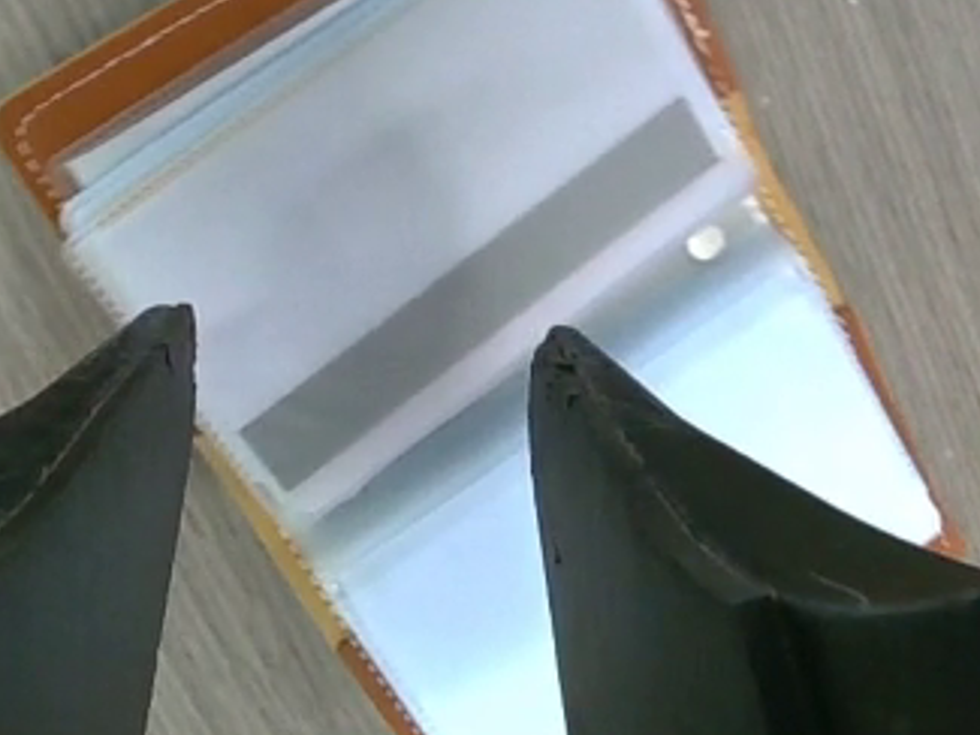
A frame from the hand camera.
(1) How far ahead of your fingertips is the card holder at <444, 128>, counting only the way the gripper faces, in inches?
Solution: Looks like 1.6 inches.
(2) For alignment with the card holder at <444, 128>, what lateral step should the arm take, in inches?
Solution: It's 0.5 inches to the right.
